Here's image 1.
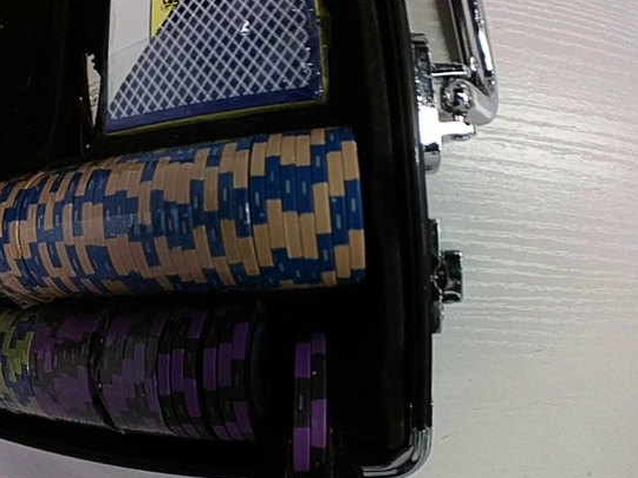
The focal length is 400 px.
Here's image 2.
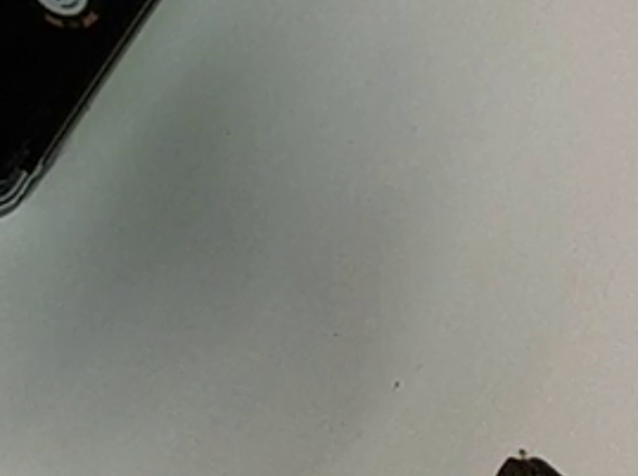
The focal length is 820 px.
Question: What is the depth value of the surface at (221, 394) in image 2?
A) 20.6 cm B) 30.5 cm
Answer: B

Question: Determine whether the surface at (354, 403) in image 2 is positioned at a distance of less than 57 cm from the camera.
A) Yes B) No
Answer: A

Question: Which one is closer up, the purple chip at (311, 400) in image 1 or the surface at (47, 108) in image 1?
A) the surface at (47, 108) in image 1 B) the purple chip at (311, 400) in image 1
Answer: B

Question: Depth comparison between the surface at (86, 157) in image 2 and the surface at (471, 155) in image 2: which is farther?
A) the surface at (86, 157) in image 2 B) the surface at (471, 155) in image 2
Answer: B

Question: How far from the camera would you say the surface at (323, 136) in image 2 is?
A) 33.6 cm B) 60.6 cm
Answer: A

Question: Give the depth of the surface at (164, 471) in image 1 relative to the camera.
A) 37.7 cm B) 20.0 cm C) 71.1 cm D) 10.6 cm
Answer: D

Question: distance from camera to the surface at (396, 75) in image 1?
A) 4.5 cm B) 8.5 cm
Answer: B

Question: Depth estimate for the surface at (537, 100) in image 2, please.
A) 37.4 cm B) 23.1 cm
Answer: A

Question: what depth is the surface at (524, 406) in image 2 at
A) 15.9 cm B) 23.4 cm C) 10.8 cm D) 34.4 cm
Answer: D

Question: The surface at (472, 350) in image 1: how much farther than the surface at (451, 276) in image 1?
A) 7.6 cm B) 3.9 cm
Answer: B

